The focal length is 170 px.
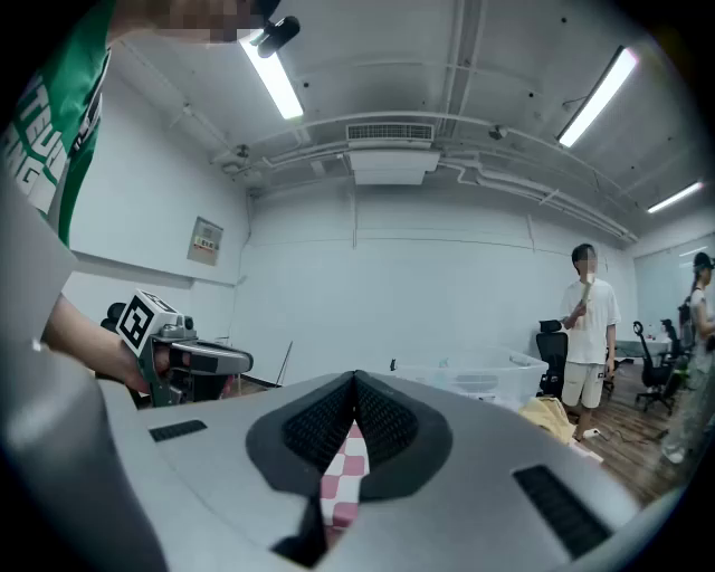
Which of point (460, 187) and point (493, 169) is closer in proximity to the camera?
point (493, 169)

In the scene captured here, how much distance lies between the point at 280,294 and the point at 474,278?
98.64 inches

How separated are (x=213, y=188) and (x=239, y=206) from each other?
51.2 centimetres

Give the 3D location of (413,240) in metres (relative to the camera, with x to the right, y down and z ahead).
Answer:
(0.728, -0.608, 2.014)

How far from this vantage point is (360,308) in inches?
78.74

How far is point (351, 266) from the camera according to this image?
208.5 cm

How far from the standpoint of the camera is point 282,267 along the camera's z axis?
7.285 ft

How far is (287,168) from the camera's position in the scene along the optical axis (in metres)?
2.079

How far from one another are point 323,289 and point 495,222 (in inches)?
100.19

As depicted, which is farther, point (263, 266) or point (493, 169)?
point (263, 266)

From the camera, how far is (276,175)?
85.69 inches

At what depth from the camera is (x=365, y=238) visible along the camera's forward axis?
2.107 meters

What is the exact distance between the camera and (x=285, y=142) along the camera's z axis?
1.597 metres

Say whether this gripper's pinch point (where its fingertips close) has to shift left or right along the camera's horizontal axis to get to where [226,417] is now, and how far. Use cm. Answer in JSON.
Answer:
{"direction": "left", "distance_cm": 4.7}

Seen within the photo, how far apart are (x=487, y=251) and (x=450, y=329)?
1129mm

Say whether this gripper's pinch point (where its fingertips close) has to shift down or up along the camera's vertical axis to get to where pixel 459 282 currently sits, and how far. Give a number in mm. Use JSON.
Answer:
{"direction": "up", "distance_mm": 139}

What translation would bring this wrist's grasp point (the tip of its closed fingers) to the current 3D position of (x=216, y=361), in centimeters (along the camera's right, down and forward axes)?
(-16.5, 3.6, 5.7)

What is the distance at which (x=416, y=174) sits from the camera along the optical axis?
174.1 cm

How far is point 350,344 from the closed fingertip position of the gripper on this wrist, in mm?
1955

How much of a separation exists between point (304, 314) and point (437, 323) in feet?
5.346

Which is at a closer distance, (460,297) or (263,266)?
(460,297)

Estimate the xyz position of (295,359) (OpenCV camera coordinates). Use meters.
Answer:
(-0.781, 0.906, 2.026)

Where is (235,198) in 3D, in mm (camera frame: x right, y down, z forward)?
(-1811, -1366, 2037)

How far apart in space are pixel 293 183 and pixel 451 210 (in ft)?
7.609

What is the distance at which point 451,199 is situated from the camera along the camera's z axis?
2.007 meters
